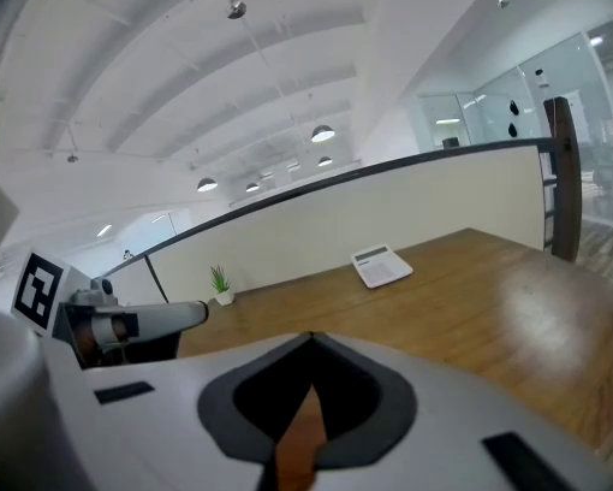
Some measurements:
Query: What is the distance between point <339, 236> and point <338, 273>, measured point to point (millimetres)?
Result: 116 millimetres
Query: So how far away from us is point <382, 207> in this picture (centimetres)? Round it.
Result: 52 centimetres
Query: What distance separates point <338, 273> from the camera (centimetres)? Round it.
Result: 54 centimetres
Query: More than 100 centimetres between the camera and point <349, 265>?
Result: no
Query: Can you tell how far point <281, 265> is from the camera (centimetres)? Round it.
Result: 61 centimetres
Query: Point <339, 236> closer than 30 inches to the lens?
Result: yes
